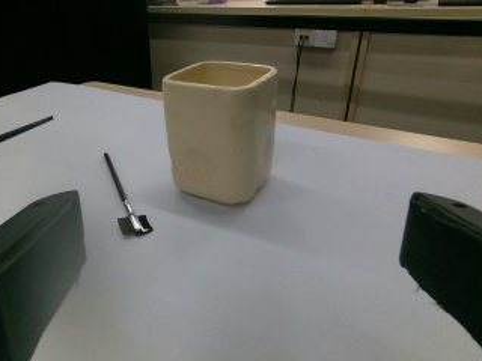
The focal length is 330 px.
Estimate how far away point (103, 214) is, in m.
0.29
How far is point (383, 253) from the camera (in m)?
0.24
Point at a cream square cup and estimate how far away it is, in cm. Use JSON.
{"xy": [222, 131], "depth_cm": 25.4}
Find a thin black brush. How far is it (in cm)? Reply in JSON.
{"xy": [122, 197], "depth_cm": 30.9}
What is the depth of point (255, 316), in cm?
20.0
